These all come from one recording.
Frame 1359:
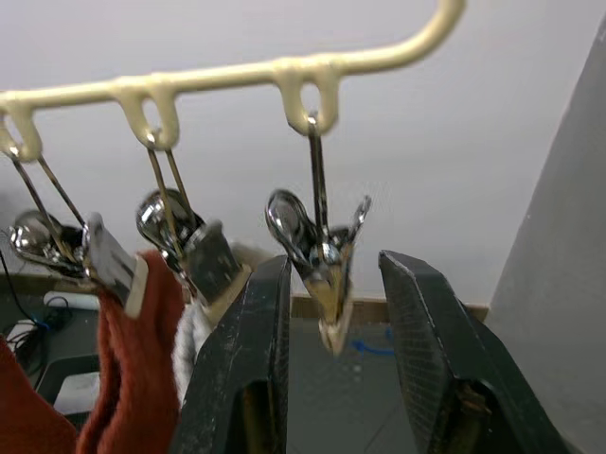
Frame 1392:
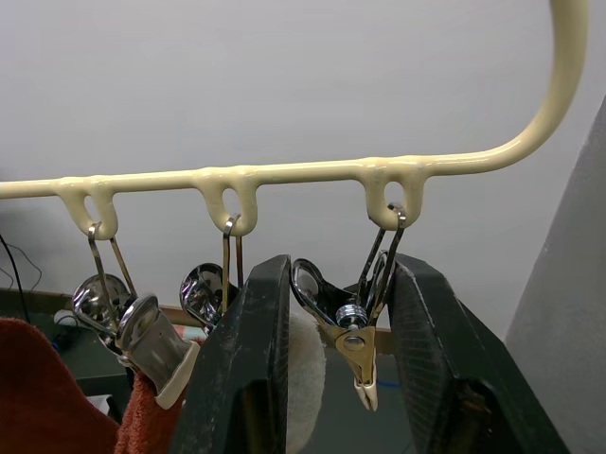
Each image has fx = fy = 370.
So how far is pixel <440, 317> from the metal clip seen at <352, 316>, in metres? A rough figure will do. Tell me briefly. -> Estimated: 0.04 metres.
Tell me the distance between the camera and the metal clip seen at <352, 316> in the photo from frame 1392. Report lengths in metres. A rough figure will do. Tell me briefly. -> 0.10 metres.
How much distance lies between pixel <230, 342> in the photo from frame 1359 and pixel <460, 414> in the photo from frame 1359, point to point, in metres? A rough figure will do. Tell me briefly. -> Somewhere around 0.04 metres.
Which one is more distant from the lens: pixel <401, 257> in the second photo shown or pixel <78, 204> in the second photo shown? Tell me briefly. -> Pixel <78, 204> in the second photo shown is farther.
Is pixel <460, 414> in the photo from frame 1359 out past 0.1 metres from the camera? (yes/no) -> no
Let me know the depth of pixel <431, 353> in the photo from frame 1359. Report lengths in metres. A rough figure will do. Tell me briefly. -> 0.07 metres or so.
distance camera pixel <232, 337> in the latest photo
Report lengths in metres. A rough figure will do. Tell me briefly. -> That's 0.07 metres.
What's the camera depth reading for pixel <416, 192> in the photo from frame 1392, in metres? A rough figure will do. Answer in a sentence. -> Pixel <416, 192> in the photo from frame 1392 sits about 0.10 metres away.
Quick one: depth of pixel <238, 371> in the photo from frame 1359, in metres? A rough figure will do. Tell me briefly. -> Roughly 0.06 metres from the viewpoint.
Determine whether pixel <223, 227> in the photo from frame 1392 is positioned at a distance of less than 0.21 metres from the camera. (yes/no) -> yes
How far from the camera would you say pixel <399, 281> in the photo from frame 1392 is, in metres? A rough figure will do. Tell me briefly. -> About 0.09 metres from the camera.
